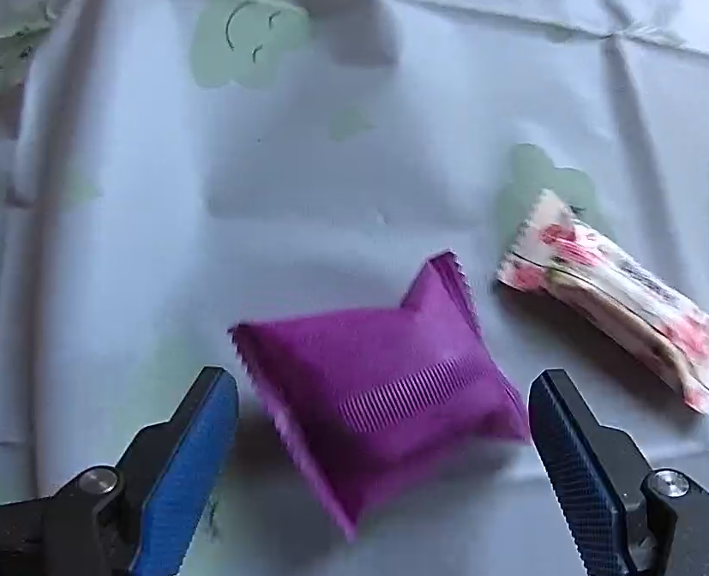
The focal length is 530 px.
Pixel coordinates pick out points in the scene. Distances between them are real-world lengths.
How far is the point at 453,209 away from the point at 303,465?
0.290ft

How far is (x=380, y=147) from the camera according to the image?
16.2cm

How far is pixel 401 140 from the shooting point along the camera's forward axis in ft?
0.535

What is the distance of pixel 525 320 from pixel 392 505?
65 mm

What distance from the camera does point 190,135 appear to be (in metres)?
0.158

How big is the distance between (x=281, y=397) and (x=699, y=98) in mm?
204

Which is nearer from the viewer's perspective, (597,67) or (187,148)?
(187,148)

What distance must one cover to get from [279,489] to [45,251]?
94 mm

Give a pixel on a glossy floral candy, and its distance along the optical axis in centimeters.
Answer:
[613, 297], 13.9 centimeters

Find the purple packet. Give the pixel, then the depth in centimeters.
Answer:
[386, 394], 11.3 centimeters

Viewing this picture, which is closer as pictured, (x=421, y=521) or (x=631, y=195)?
(x=421, y=521)

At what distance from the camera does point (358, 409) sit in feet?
0.365

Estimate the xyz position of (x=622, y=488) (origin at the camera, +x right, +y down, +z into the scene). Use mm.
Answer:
(43, 34, 74)

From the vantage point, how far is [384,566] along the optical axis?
0.415 ft

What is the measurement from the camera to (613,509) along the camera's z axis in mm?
71

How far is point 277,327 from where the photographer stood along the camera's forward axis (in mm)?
122

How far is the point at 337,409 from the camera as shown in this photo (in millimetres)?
112

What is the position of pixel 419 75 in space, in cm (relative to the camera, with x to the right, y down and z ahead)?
(2.2, -7.3, 17.0)
